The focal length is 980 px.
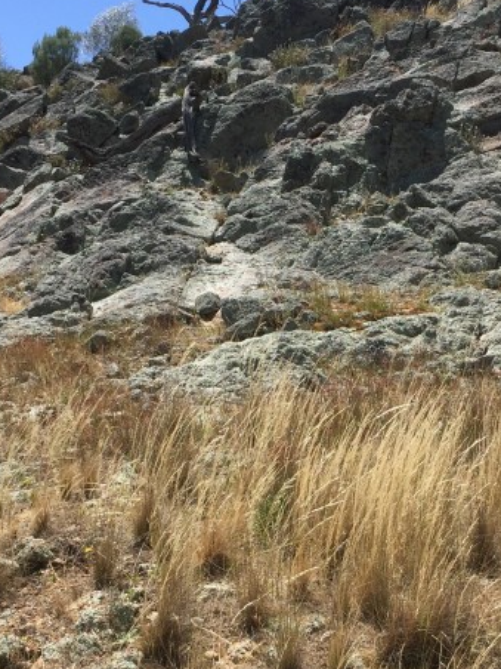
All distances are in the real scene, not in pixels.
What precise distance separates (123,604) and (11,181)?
58.9 feet

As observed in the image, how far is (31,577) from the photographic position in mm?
5782

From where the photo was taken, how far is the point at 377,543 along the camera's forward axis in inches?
185

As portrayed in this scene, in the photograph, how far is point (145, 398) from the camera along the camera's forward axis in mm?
8774

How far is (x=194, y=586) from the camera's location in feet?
16.4

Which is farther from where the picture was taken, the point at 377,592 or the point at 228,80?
the point at 228,80

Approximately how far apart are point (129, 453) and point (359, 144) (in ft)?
31.8

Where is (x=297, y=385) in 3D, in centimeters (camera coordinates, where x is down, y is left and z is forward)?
(42, -38, 789)

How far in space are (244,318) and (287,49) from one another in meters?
13.8

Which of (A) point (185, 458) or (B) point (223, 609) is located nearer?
(B) point (223, 609)

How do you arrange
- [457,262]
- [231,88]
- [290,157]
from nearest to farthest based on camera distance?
[457,262], [290,157], [231,88]

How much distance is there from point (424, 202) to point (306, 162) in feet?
8.37

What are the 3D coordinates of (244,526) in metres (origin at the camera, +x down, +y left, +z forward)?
(1.08, 0.04, 5.44)

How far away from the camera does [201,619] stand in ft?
15.9

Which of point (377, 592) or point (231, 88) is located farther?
point (231, 88)

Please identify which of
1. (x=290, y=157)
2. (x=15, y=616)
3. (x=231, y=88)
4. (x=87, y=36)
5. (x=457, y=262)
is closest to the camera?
(x=15, y=616)

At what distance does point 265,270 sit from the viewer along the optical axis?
13.3 meters

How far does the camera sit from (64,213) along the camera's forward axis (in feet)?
56.0

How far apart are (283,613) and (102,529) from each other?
1.65m

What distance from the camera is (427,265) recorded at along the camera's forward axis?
12294 millimetres

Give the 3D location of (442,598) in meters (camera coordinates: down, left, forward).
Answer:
(1.20, -0.87, 4.29)

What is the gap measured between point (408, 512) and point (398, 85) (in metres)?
12.7

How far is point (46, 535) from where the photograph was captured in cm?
610
